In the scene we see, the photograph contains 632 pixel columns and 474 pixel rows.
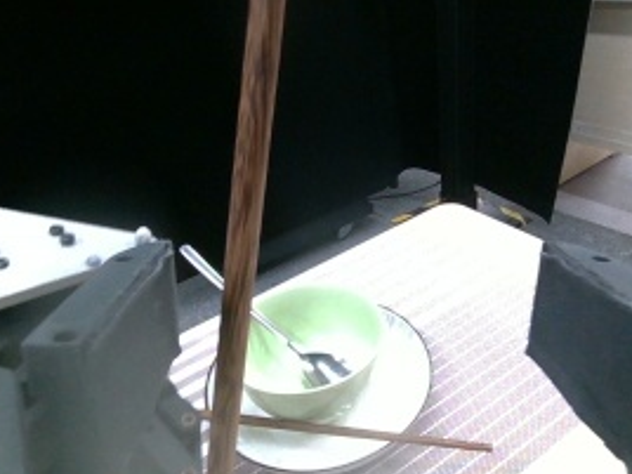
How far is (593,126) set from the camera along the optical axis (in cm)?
163.0

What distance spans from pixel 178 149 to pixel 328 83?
0.495 meters

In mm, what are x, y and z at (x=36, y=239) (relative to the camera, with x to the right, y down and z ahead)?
(-92, 1, 168)

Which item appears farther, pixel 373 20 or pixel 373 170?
pixel 373 170

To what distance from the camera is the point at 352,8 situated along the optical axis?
1.450 m

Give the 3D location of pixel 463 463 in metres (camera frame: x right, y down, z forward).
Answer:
(0.102, 0.157, 0.355)

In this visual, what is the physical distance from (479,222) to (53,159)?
961 millimetres

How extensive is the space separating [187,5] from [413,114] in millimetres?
850

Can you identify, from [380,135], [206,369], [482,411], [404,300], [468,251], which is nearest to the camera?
[482,411]

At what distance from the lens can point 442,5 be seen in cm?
145.4

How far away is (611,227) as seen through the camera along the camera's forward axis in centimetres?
167.2

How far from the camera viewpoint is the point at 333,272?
1.879 feet

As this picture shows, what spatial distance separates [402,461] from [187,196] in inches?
43.75

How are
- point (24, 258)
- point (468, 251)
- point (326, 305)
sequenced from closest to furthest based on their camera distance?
point (24, 258) < point (326, 305) < point (468, 251)

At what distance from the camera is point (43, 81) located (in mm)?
1066

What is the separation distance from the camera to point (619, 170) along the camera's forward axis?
6.397ft

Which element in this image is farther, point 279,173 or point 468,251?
point 279,173

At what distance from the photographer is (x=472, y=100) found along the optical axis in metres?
1.561

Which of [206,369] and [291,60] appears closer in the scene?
[206,369]

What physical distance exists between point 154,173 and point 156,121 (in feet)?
0.431

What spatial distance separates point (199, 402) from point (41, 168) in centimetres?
91.2

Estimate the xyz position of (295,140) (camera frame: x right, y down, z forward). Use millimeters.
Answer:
(-59, -286, 1516)

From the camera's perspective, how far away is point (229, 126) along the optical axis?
4.432 ft
